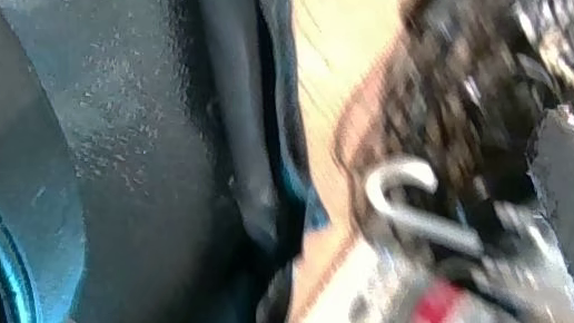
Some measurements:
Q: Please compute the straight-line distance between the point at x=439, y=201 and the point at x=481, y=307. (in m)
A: approx. 0.120 m
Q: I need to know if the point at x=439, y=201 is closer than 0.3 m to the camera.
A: no
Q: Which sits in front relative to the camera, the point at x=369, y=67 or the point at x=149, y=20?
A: the point at x=149, y=20
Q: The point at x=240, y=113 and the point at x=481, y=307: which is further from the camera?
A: the point at x=481, y=307
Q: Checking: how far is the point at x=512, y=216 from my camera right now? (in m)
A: approx. 0.644 m
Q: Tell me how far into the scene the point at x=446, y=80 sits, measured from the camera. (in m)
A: approx. 0.630 m
